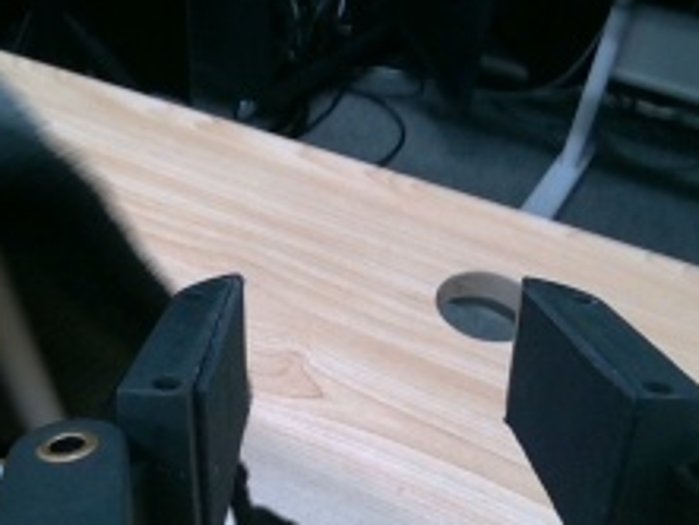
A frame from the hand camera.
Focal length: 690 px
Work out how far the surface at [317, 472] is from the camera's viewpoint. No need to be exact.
It's about 26 cm away.
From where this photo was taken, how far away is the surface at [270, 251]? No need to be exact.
The camera is 36 cm from the surface at [270, 251].
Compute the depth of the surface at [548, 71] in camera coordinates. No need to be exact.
I'd estimate 190 cm.
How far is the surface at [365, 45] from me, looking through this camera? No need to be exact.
190 cm, roughly.
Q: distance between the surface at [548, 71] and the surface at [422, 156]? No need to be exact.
Looks like 50 cm.
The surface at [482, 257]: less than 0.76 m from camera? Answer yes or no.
Yes
